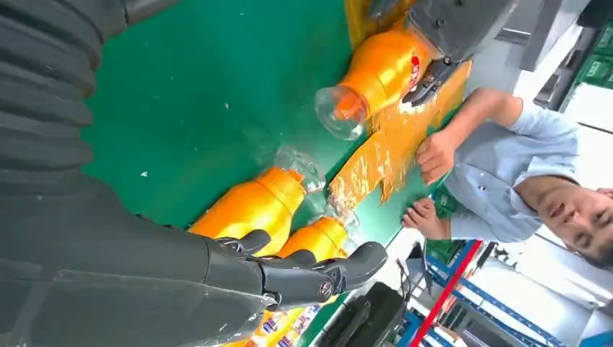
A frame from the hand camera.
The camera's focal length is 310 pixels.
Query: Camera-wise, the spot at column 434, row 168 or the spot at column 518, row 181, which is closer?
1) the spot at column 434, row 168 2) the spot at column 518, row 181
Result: 1
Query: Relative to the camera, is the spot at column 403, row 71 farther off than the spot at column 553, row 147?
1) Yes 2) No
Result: 2
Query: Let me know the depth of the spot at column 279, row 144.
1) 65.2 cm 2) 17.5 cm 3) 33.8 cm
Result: 3
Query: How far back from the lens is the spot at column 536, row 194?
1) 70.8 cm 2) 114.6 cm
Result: 1
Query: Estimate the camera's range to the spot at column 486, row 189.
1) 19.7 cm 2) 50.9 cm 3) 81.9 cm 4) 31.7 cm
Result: 3
